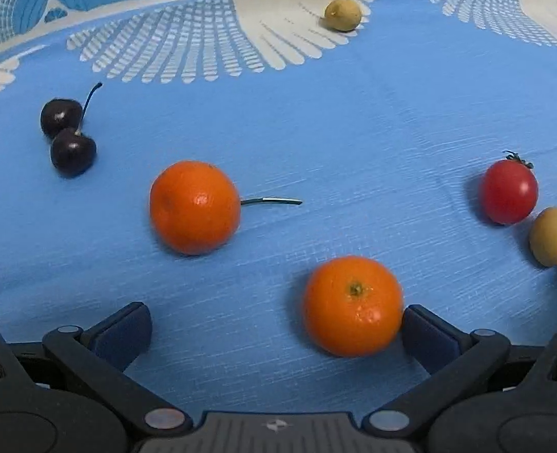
Estimate depth: the loose green stem at pixel (272, 201). Report lengths in metres. Reply in plain English. -> The depth is 0.177 m.
Estimate depth: pixel (236, 275). Report lengths in metres. Reply in plain English. -> The depth is 0.158 m.
Estimate depth: pixel (365, 295). Report lengths in metres. Reply in plain English. -> The depth is 0.128 m.
Estimate depth: pixel (494, 442). Report lengths in metres. Reply in plain English. -> The depth is 0.046 m.
Estimate depth: pixel (117, 34). Report lengths in metres. Reply in plain English. -> The depth is 0.256 m.
Estimate depth: pixel (215, 163). Report lengths in metres. Reply in plain English. -> The depth is 0.190 m.
What depth does the camera see pixel (285, 44) at? Report lengths in metres. Reply in plain English. -> 0.247 m from the camera.
please estimate depth for pixel (114, 249)
Report lengths in metres. Reply in plain English. -> The depth is 0.164 m.
